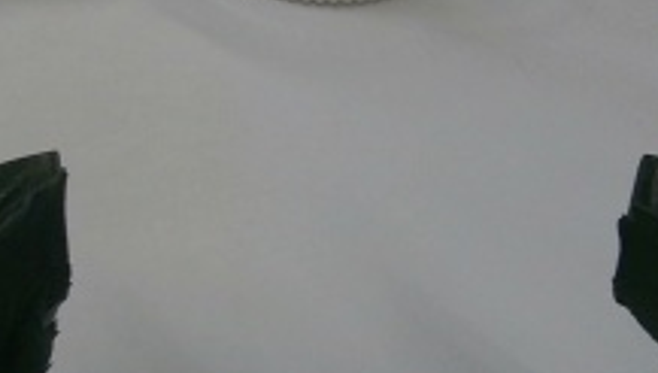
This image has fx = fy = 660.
the point at <231, 186> observed depth - 23.2 cm.
farther-by the point at <250, 156> vs the point at <598, 329> - 4.2 cm.
the point at <183, 92> distance from viewpoint - 27.1 cm.
lens-to-point at <338, 22> distance - 32.6 cm.
